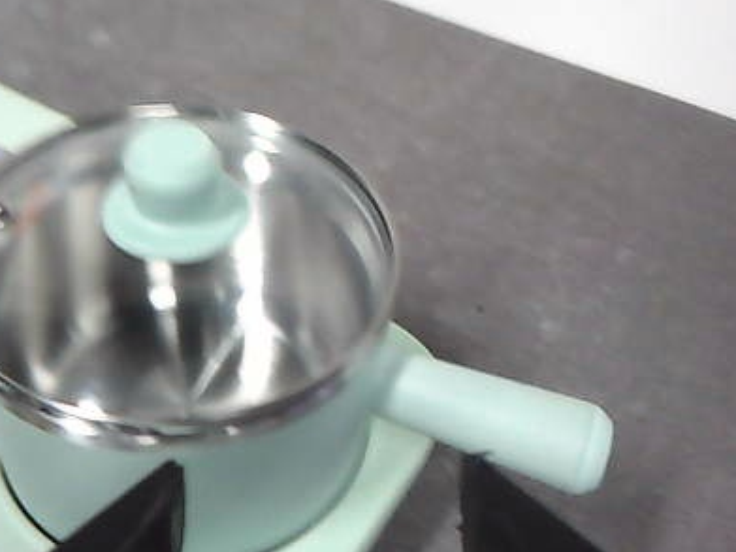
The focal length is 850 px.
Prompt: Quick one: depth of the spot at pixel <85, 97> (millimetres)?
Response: 612 mm

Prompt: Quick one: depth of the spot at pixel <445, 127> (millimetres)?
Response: 629 mm

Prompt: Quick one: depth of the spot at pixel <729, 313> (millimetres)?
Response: 518 mm

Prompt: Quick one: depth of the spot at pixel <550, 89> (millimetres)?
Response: 680 mm

